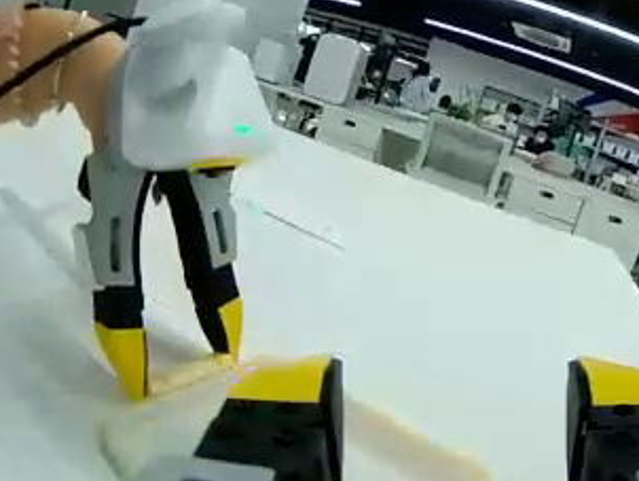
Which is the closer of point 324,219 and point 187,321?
point 187,321

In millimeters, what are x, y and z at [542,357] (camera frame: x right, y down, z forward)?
(206, 119, 382)

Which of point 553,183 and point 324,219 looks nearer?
point 324,219

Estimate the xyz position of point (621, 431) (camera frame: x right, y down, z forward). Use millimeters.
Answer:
(53, 39, 65)

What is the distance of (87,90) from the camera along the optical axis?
0.204 metres

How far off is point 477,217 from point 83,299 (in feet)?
2.532

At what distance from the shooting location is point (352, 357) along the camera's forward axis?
13.01 inches

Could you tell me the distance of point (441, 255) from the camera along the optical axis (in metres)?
0.604

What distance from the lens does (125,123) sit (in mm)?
178

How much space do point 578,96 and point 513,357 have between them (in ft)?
14.851

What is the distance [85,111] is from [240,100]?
9.6 cm

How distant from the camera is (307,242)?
1.713 ft

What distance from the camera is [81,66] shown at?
20.3 centimetres

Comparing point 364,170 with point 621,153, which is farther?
point 621,153

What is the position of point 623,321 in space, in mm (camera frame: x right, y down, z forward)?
(401, 127, 501)

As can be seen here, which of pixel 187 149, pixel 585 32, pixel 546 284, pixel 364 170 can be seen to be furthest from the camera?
pixel 585 32

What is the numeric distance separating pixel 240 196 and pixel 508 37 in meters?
4.415

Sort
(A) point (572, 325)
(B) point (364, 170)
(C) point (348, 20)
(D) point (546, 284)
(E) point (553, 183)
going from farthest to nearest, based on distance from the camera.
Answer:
(C) point (348, 20)
(E) point (553, 183)
(B) point (364, 170)
(D) point (546, 284)
(A) point (572, 325)

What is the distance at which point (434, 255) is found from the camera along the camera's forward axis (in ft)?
1.963

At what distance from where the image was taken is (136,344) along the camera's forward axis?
0.218 meters

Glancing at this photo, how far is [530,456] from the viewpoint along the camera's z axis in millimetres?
249

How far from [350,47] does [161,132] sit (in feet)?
8.659

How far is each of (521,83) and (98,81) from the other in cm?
470.9
